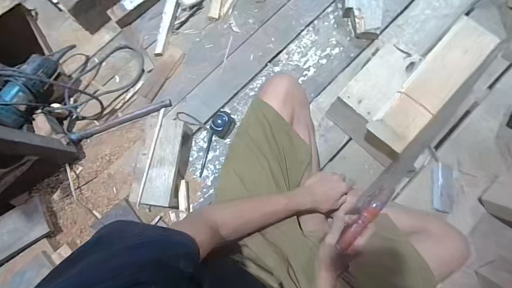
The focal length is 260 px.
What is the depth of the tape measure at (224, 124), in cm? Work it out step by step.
Edge pixels: (230, 113), (214, 135)
Actual size ≈ 7.6 cm
Apparent size = √((230 − 214)² + (135 − 113)²) = 27 px
Depth = focal length × actual size / apparent size = 260 × 7.6 / 27 = 73.2 cm
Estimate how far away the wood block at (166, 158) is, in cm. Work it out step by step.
Edge pixels: (179, 120), (158, 207)
Actual size ≈ 24.2 cm
Apparent size = √((179 − 158)² + (207 − 120)²) = 89 px
Depth = focal length × actual size / apparent size = 260 × 24.2 / 89 = 70.7 cm
